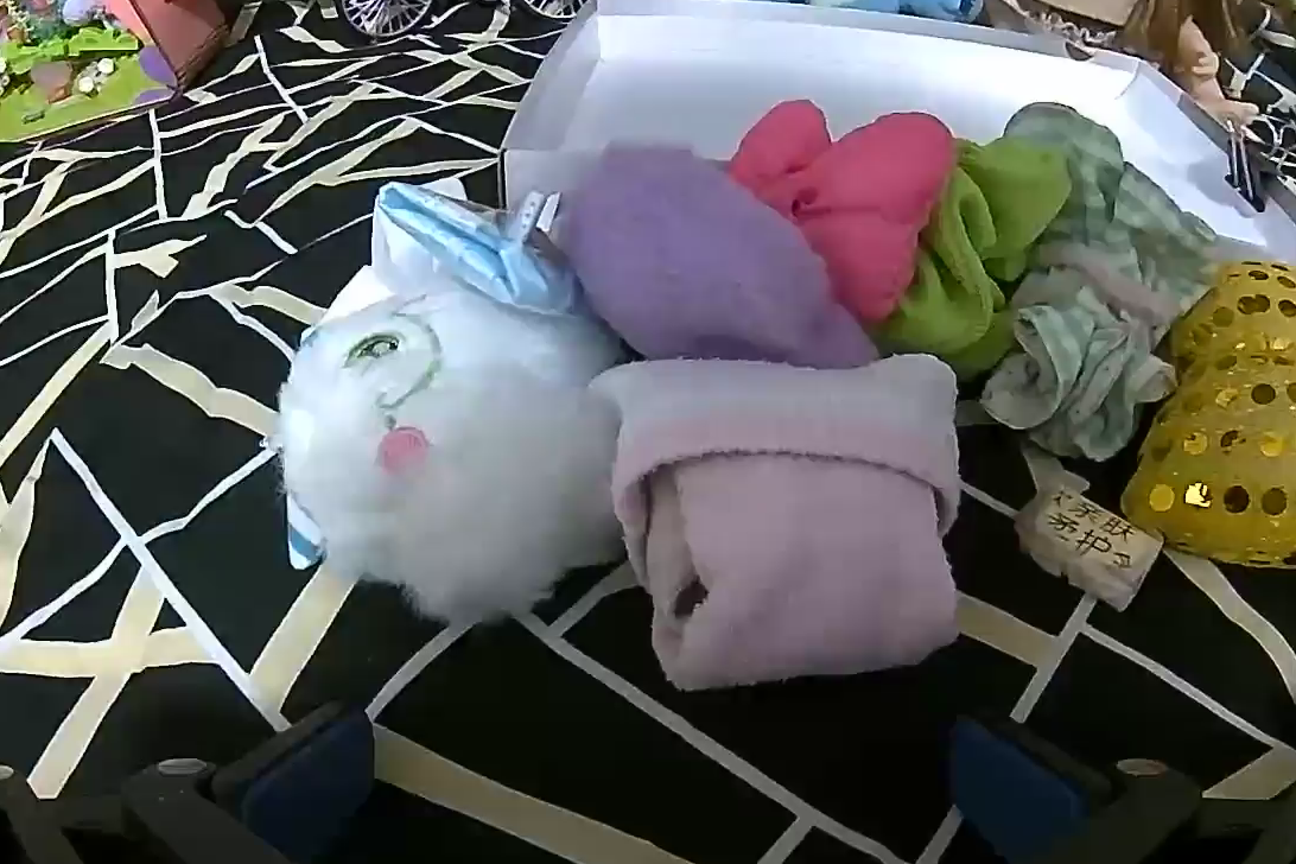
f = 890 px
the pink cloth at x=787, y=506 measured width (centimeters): 5.9
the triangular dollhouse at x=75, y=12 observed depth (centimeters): 37.3
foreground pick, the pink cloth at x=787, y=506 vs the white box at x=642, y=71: pink cloth
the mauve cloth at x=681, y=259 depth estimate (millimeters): 161
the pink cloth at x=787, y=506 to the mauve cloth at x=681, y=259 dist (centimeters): 5.2
